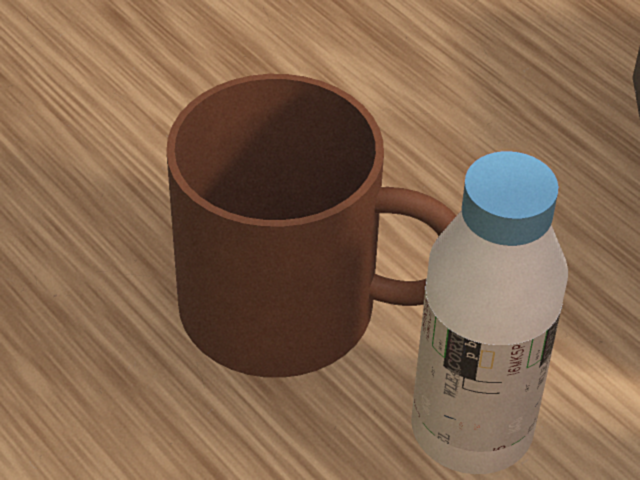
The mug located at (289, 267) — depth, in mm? 553 mm
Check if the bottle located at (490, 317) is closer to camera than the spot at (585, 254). yep
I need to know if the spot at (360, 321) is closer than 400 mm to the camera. nope
